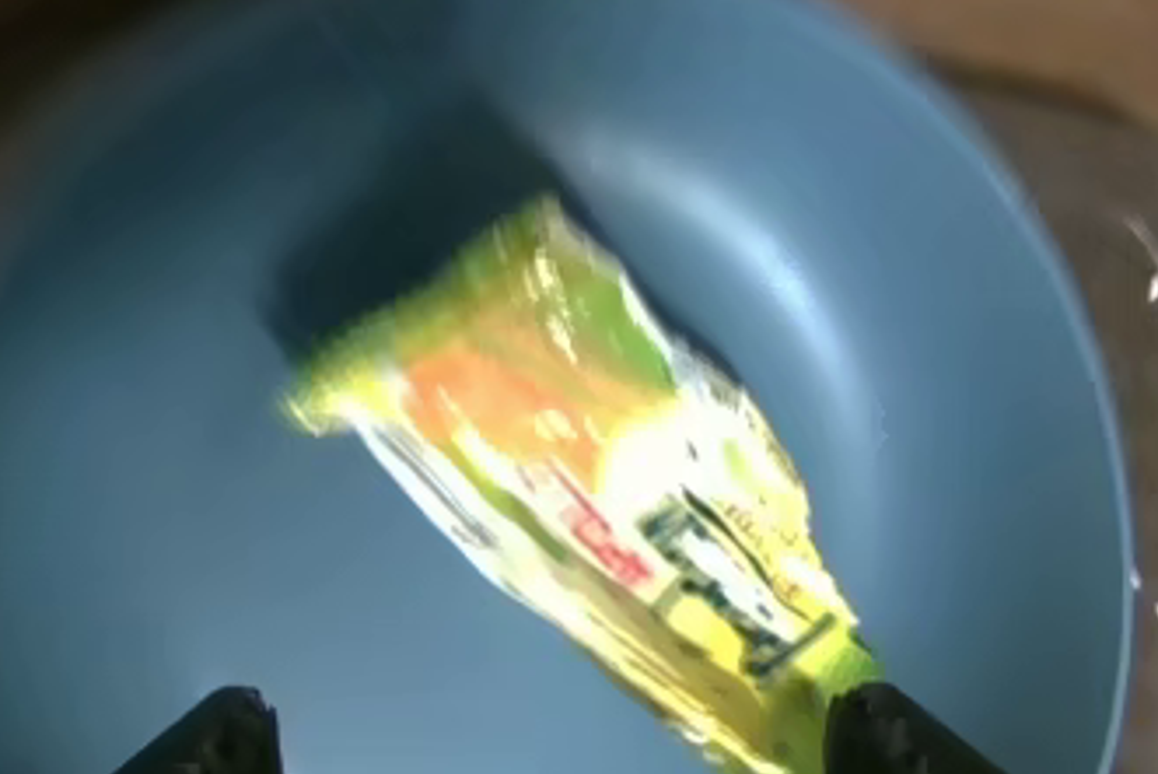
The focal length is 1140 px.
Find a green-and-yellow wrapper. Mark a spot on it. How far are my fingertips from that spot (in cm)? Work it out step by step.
Where the fingertips would meet: at (531, 745), depth ≈ 9.5 cm
Green-and-yellow wrapper: at (572, 439), depth ≈ 20.2 cm
Ahead = object depth − fingertip depth = 20.2 − 9.5 = 10.7 cm
Right of the fingertips ≈ 0.6 cm
Down from the fingertips ≈ -1.7 cm
Straight-line distance = √(ahead² + right² + down²) = √(10.7² + 0.6² + (-1.7)²) = 10.9 cm
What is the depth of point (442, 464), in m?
0.197
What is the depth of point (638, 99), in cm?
21.0
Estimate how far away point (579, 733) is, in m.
0.218
